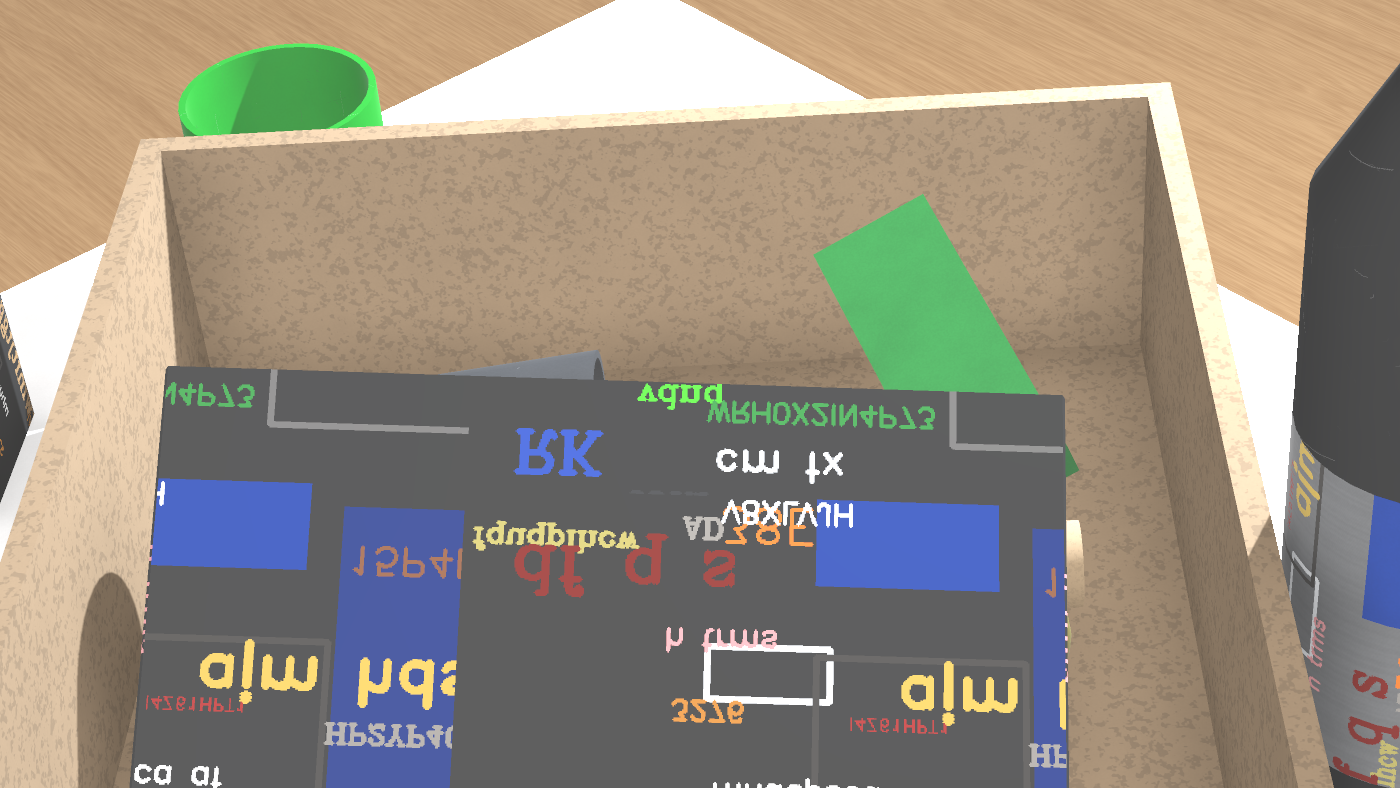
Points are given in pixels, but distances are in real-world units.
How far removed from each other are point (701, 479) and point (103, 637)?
0.275m

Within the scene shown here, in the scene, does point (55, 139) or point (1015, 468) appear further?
point (55, 139)

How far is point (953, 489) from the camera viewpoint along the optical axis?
2.548ft

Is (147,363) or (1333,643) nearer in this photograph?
(1333,643)

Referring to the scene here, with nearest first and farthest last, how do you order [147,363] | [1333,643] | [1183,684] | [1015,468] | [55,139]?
[1015,468]
[1333,643]
[1183,684]
[147,363]
[55,139]

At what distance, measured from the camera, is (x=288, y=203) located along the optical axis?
1.071 meters

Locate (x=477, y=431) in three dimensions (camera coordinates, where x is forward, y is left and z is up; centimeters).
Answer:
(77.8, 6.4, -1.1)

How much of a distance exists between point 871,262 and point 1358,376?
0.265m

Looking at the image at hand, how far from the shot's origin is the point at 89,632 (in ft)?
3.047

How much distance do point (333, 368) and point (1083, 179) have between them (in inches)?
12.40

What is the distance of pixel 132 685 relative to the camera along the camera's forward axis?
0.979 metres

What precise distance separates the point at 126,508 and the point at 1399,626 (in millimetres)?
450

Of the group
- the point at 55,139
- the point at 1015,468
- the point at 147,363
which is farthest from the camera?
the point at 55,139

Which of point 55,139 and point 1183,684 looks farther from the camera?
point 55,139

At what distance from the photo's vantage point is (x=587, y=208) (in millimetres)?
1071

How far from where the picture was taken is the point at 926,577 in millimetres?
769

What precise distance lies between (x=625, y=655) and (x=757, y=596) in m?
0.041

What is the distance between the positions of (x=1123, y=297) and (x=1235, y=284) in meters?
1.415

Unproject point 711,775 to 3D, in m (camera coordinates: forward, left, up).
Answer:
(0.752, -0.003, -0.105)

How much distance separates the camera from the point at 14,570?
86.3 cm

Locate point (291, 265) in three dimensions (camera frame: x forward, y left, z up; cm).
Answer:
(109.0, 16.3, 5.1)

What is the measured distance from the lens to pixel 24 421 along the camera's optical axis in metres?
1.115

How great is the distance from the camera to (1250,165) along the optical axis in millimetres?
2622
